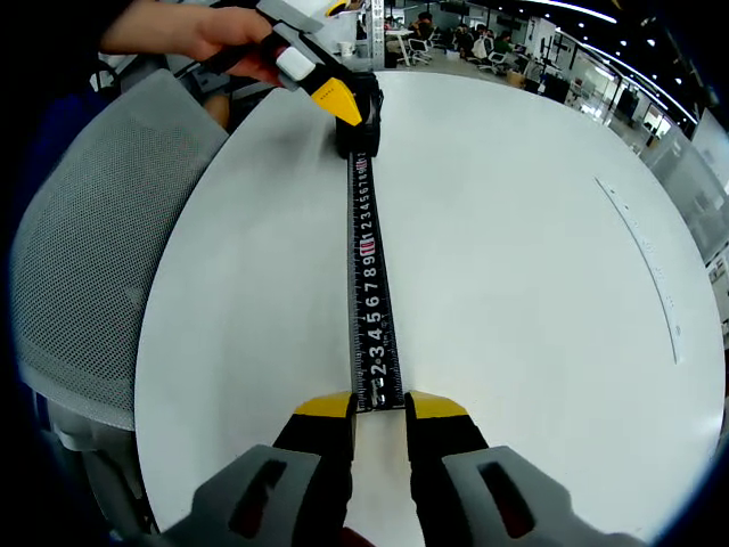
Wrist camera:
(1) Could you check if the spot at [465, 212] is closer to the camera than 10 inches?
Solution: Yes
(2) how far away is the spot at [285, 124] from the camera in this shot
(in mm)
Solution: 292 millimeters or so.
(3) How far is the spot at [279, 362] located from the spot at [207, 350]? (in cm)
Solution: Around 6.2 centimeters, point to point.
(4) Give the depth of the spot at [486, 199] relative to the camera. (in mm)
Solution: Roughly 198 millimeters from the viewpoint.
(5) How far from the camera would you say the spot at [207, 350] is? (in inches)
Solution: 5.6 inches or so.
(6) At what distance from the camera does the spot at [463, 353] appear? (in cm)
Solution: That's 13.7 centimeters.
